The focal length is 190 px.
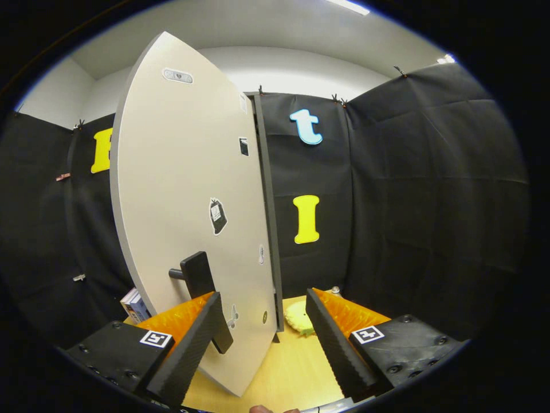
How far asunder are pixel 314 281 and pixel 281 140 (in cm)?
104.7

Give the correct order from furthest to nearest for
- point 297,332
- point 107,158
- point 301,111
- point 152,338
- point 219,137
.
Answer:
point 301,111 → point 107,158 → point 297,332 → point 219,137 → point 152,338

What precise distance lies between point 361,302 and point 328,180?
986mm

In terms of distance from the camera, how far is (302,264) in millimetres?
1119

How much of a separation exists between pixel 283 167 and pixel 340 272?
902 millimetres

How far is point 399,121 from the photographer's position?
28.86 inches

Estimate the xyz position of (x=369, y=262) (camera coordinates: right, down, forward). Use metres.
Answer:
(0.612, 0.400, 1.051)

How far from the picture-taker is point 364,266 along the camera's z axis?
1085 millimetres

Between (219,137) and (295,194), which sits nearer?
(219,137)

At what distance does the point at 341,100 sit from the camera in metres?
1.160

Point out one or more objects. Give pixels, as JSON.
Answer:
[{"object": "swung-out cabinet door", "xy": [176, 189]}]

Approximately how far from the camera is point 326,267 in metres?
1.167

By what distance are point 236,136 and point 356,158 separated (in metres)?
1.041

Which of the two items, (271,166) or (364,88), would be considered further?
(364,88)

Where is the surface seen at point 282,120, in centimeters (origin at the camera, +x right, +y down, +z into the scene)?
(5.2, -60.1, 103.3)

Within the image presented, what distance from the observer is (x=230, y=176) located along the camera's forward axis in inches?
11.12

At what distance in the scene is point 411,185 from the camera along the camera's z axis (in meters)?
0.753

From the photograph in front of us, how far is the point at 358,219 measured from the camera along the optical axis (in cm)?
114.6
